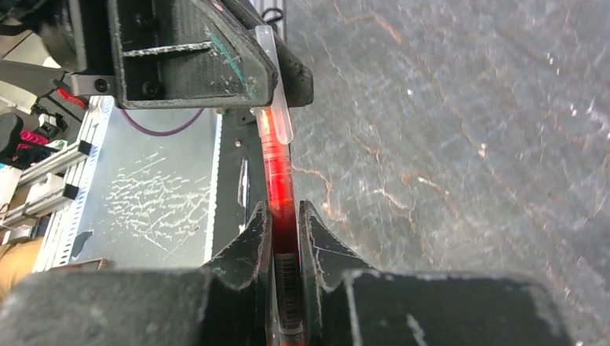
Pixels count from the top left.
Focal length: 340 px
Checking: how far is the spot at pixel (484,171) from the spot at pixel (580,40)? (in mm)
Approx. 151 mm.

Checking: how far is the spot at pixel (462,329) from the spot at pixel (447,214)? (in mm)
Approx. 307 mm.

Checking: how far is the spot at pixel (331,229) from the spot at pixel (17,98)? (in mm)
Approx. 4719 mm.

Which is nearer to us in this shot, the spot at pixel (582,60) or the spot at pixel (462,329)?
The spot at pixel (462,329).

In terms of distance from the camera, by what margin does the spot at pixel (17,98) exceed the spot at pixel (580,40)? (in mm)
Approx. 3342 mm.

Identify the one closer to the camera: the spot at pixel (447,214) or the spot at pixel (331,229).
The spot at pixel (447,214).

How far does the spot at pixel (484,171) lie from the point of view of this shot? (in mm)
Approx. 314 mm.

